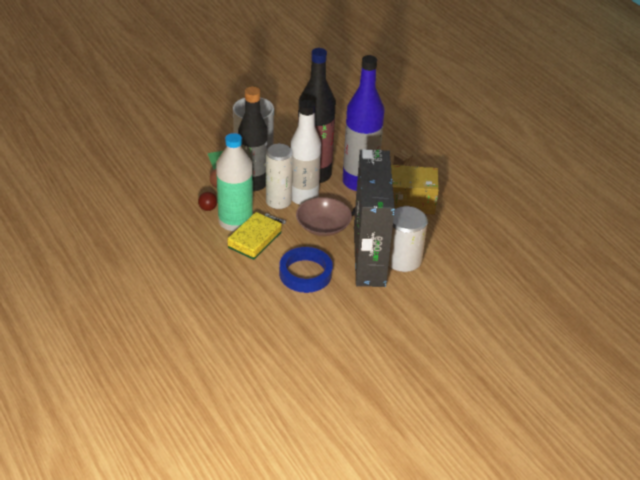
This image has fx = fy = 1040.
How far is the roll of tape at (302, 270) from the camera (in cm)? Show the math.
Physical size ~ 9.9 cm
Edges: (279, 270), (331, 270)
Apparent size = 331 - 279 = 52 px
Distance from the camera = focal length * physical size / apparent size = 1040 * 9.9 / 52 = 198.0 cm
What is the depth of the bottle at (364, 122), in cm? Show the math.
Physical size ~ 7.2 cm
Edges: (346, 121), (382, 124)
Apparent size = sqrt((382 - 346)**2 + (124 - 121)**2) = 36 px
Distance from the camera = focal length * physical size / apparent size = 1040 * 7.2 / 36 = 208.0 cm
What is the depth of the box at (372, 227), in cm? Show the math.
Physical size ~ 25.9 cm
Edges: (369, 286), (378, 150)
Apparent size = sqrt((378 - 369)**2 + (286 - 150)**2) = 136 px
Distance from the camera = focal length * physical size / apparent size = 1040 * 25.9 / 136 = 198.1 cm
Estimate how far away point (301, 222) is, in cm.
208.8
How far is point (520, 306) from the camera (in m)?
1.959
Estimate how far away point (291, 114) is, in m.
2.392
